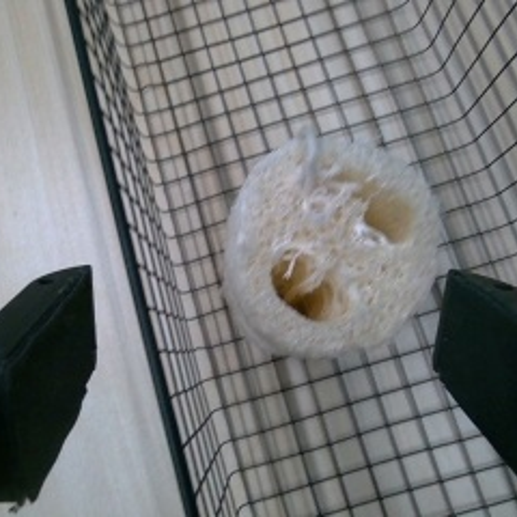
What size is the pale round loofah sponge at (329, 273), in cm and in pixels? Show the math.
Actual size ~ 5.9 cm
Endpoints: (322, 356), (342, 141)
Apparent size = sqrt((342 - 322)**2 + (356 - 141)**2) = 216 px
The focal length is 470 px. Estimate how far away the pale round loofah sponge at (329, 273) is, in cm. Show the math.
Depth = focal length * actual size / apparent size = 470 * 5.9 / 216 = 12.8 cm
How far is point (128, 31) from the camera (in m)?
0.242
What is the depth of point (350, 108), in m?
0.222
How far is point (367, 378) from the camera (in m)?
0.199
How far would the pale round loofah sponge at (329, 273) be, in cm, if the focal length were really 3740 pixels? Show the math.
Depth = focal length * actual size / apparent size = 3740 * 5.9 / 216 = 102.2 cm
